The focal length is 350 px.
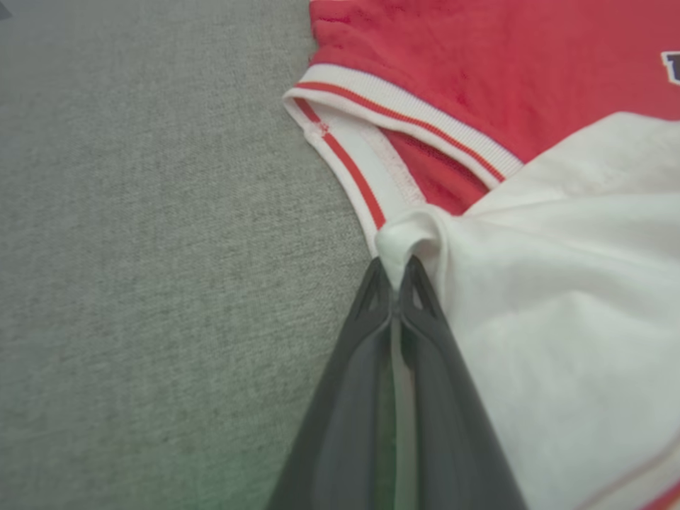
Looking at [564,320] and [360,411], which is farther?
[564,320]

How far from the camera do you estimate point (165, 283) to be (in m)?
0.111

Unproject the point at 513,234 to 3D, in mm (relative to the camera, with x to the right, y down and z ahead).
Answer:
(48, -6, 89)

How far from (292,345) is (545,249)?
0.242 ft

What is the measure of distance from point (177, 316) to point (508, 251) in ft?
0.312

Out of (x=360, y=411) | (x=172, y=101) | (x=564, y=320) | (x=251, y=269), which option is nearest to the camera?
(x=360, y=411)

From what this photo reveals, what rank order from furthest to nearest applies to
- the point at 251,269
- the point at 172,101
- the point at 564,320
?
1. the point at 172,101
2. the point at 251,269
3. the point at 564,320

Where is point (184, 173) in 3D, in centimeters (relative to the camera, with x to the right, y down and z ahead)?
(-5.5, -2.9, 12.8)

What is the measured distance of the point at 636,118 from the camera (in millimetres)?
103

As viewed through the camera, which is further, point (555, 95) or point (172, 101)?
point (172, 101)

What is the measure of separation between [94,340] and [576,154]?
0.159m

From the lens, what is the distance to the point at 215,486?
3.47 inches

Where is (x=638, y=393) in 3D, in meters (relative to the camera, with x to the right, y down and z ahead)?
(0.074, 0.035, 0.076)

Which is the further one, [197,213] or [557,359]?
[197,213]

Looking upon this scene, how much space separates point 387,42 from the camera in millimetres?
140

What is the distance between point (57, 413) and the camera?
0.329 feet

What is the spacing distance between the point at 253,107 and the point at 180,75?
1.65 inches

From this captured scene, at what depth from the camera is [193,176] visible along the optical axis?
0.418ft

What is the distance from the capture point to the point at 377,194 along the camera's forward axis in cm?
11.3

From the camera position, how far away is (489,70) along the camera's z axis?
5.06 inches

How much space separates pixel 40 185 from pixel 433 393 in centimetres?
15.5

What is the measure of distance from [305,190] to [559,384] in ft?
0.308

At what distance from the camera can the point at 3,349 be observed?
11.0 cm
